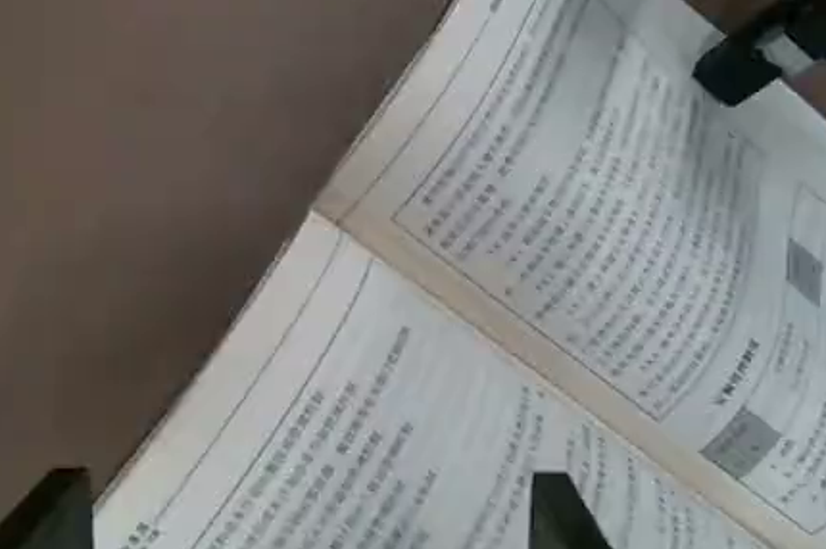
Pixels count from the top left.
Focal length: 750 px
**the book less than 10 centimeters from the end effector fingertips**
no

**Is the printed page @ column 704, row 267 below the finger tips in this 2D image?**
no

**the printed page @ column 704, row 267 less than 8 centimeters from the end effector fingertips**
no

